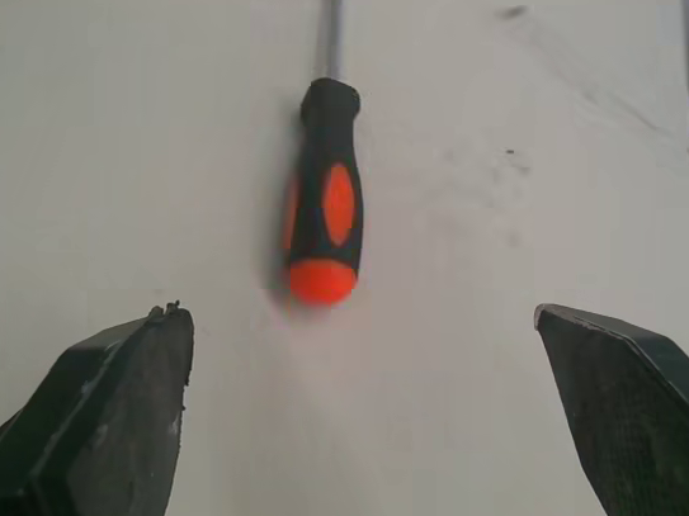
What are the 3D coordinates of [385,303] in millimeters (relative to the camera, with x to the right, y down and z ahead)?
(14, 16, 179)

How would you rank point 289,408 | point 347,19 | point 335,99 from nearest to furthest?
1. point 289,408
2. point 335,99
3. point 347,19

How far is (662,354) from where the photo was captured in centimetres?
6.9

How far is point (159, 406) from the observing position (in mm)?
77

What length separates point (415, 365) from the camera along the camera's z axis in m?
0.172

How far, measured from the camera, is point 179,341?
0.091 meters

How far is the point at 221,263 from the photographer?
161 millimetres

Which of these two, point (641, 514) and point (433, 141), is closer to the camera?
point (641, 514)

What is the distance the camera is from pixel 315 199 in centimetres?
16.8

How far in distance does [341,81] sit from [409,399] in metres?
0.138

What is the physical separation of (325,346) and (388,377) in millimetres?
24

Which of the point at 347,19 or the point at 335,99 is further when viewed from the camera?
the point at 347,19

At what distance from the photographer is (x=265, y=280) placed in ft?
0.540

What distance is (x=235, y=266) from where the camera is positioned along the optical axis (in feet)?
0.534

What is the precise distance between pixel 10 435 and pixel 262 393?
0.097 m

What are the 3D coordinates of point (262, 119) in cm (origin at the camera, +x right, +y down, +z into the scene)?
(-3.2, -5.4, 19.4)

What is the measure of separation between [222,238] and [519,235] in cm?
13.3
